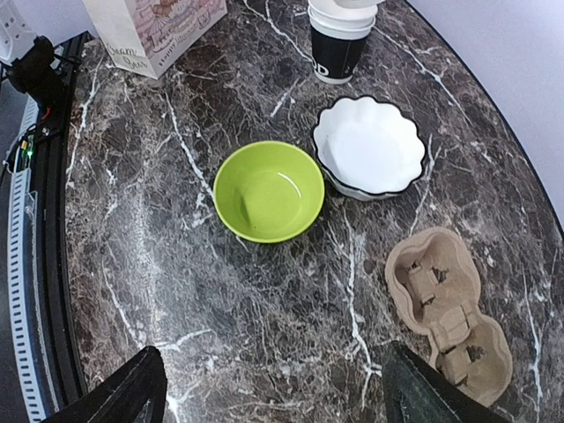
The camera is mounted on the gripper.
Operator: Would tapping the brown cardboard cup carrier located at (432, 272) from the left move it closer to the middle of the image? Answer in JSON.
Robot: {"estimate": "no"}
Operator: If the wrist camera were remounted upside down, on which side of the brown cardboard cup carrier would the gripper show up in its photos, left or right? Answer in JSON.
Robot: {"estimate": "right"}
